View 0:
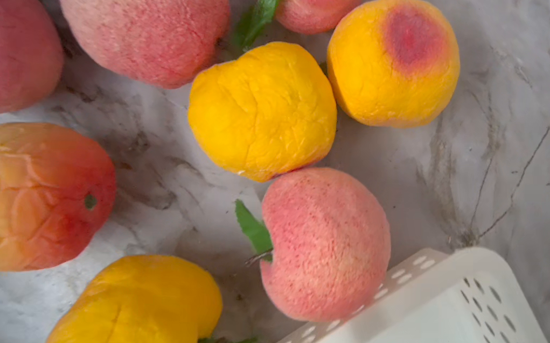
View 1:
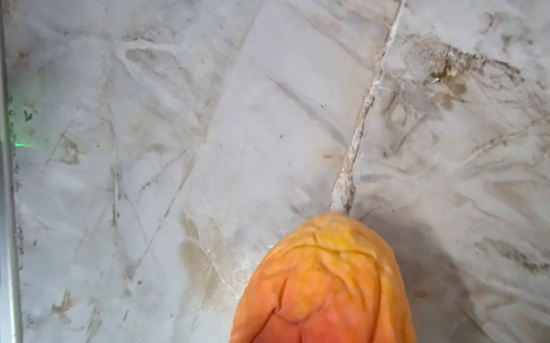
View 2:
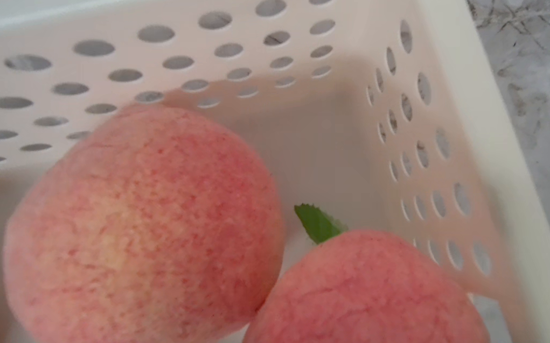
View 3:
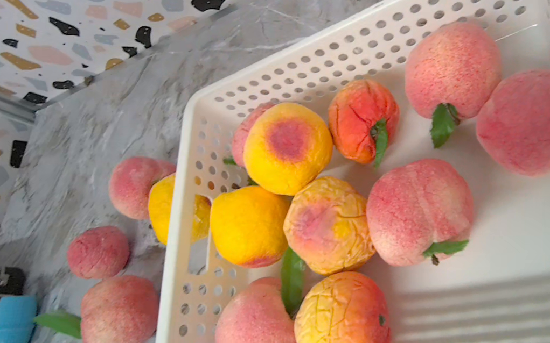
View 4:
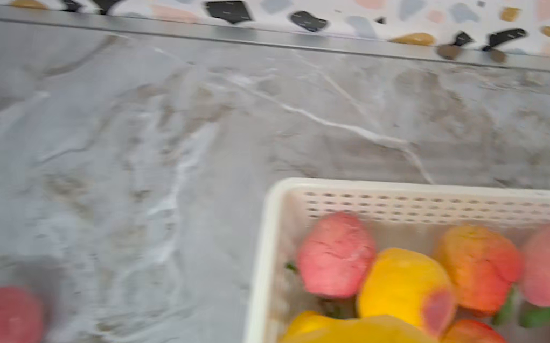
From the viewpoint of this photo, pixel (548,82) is 37.0 centimetres away.
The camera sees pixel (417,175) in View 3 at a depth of 22.5 centimetres.
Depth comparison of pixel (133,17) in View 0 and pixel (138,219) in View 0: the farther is pixel (138,219) in View 0.
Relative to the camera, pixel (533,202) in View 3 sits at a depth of 22.5 centimetres.
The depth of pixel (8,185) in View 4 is 42.2 centimetres.
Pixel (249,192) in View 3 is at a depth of 32.2 centimetres.
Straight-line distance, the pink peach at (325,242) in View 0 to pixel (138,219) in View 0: 12.7 centimetres.
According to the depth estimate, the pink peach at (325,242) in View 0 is 16.2 centimetres from the camera.
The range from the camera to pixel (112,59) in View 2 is 11.2 centimetres.
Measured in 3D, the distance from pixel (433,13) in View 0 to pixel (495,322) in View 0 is 15.2 centimetres.
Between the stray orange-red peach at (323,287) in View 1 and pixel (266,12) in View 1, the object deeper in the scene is pixel (266,12) in View 1.
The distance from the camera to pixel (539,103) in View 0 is 21.8 centimetres.
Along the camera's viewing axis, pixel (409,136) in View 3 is 30.3 centimetres out.
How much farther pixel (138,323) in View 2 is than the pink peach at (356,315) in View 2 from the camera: 2.6 centimetres.
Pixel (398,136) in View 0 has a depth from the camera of 22.6 centimetres.
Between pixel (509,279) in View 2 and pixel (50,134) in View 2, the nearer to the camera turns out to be pixel (509,279) in View 2.
